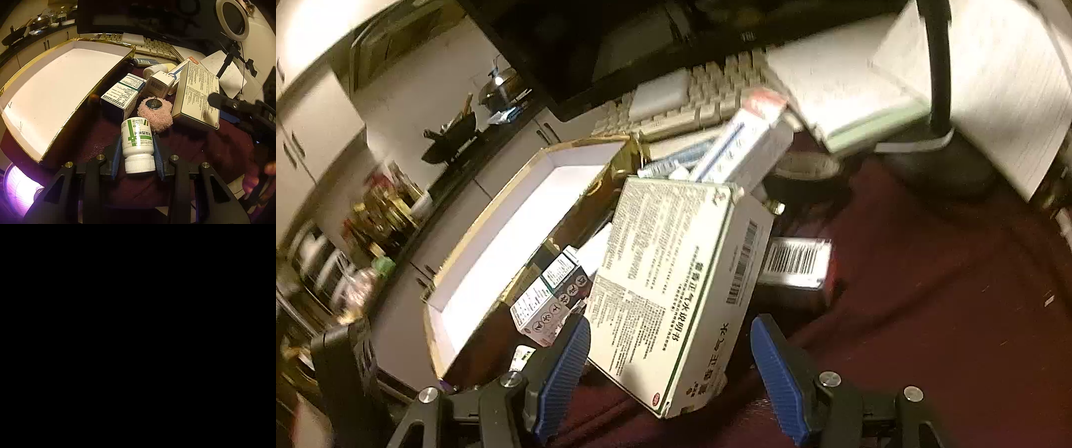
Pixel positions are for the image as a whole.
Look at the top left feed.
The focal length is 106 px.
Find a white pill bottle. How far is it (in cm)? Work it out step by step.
Pixel: (137, 139)
Opposite edges: (122, 146), (153, 143)
Span in the image = sqrt((153 - 122)^2 + (146 - 143)^2) = 31 px
True span ≈ 3.0 cm
Depth = focal length * true span / span in the image = 106 * 3.0 / 31 = 10.3 cm
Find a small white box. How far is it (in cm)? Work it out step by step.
Pixel: (159, 83)
Opposite edges: (147, 80), (170, 90)
Span in the image = sqrt((170 - 147)^2 + (90 - 80)^2) = 25 px
True span ≈ 3.6 cm
Depth = focal length * true span / span in the image = 106 * 3.6 / 25 = 15.3 cm
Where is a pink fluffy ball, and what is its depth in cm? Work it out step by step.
Pixel: (155, 113)
Opposite edges: (144, 99), (170, 126)
Span in the image = sqrt((170 - 144)^2 + (126 - 99)^2) = 37 px
True span ≈ 5.1 cm
Depth = focal length * true span / span in the image = 106 * 5.1 / 37 = 14.6 cm
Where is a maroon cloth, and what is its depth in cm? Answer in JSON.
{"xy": [198, 146], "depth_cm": 14.5}
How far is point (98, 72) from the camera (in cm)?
20.8
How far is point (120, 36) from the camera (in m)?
0.318
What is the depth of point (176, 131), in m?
0.156
